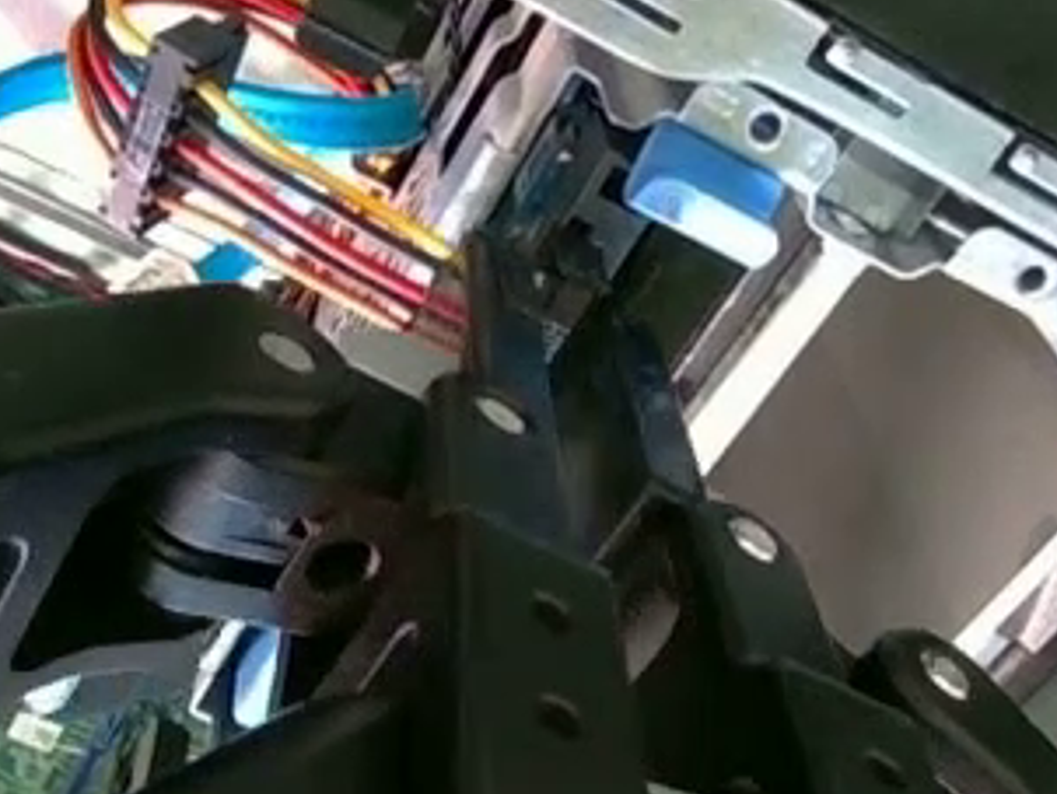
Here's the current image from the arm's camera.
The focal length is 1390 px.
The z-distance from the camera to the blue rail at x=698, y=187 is 6 in.
